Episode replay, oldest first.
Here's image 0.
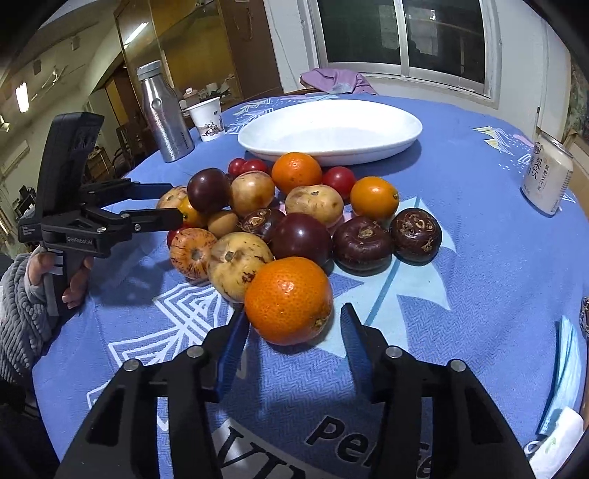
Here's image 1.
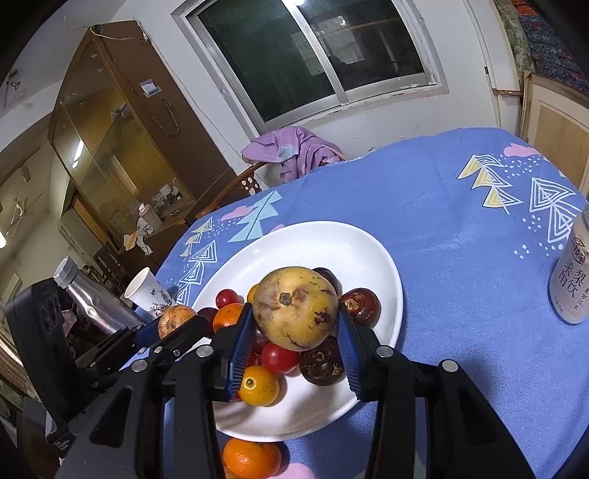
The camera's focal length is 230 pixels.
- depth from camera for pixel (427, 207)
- 25.5 cm
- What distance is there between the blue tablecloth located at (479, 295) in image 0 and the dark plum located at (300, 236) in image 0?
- 13.1 cm
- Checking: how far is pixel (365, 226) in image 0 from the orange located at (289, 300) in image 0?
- 8.3 cm
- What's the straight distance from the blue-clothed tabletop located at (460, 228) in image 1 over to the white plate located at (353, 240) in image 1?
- 13.0 cm
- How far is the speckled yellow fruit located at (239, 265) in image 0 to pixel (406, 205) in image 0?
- 15.4 cm
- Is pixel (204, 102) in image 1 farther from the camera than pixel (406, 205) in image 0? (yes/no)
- yes
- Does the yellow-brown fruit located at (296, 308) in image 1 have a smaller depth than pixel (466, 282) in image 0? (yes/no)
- yes
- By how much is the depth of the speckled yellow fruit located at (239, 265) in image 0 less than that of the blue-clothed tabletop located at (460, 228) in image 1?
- 8.4 cm
